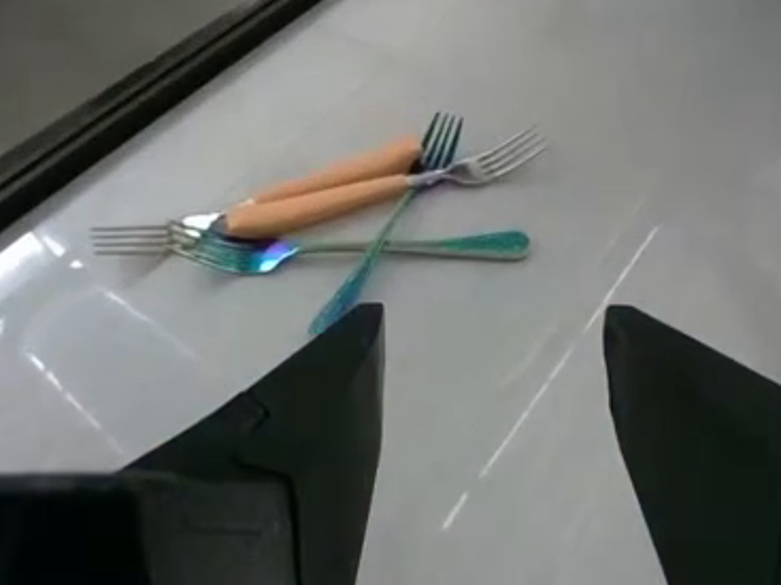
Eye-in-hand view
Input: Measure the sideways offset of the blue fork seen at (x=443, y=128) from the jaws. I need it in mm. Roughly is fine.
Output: left by 5 mm
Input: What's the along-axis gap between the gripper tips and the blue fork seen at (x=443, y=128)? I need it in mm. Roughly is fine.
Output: 354 mm
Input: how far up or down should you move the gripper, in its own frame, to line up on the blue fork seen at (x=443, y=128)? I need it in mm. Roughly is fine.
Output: down by 49 mm
